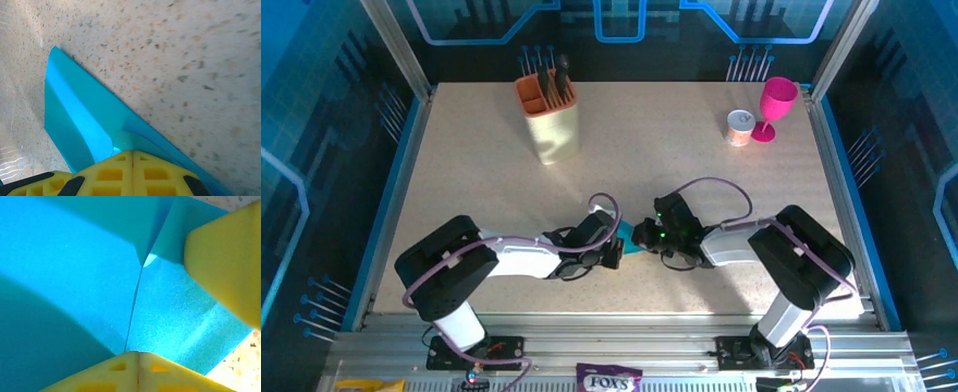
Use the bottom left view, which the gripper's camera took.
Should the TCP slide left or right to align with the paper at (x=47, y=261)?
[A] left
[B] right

A

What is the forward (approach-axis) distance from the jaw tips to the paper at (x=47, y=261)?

1.4 cm

